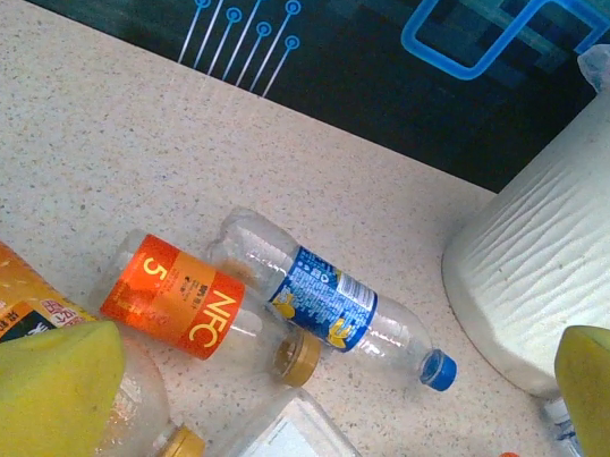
- Imagine someone sliding the blue-labelled bottle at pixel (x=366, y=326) over to the gold cap at pixel (x=189, y=440). Right or left, in the image?
= left
- In the image, to move the gold cap at pixel (x=189, y=440) to the blue-labelled bottle, is the direction down or up?
= up
- i'm wondering: would 54 millimetres forward take the fingertips past the gold cap at pixel (x=189, y=440)? Write 1 for yes and 0 for no.
= 0
